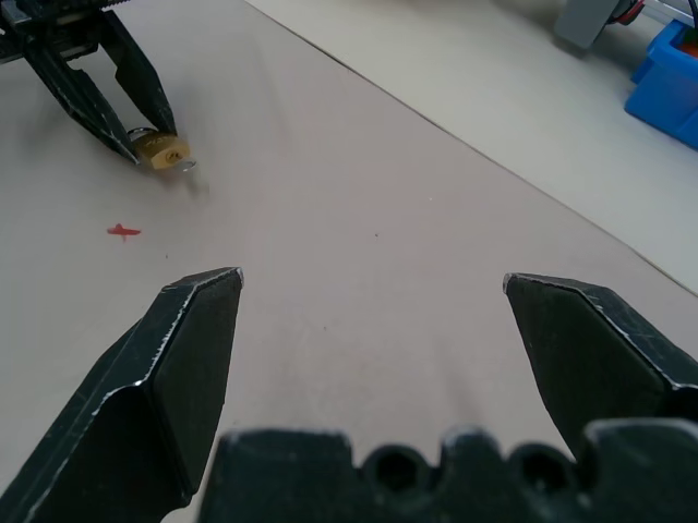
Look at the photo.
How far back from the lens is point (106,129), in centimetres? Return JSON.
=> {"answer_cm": 22.7}
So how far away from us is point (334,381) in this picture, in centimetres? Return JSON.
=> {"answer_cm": 19.3}
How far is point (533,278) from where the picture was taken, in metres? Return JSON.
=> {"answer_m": 0.093}
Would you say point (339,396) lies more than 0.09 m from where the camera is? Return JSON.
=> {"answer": true}
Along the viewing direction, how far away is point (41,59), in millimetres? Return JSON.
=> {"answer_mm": 215}
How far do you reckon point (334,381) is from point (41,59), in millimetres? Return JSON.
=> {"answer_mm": 214}
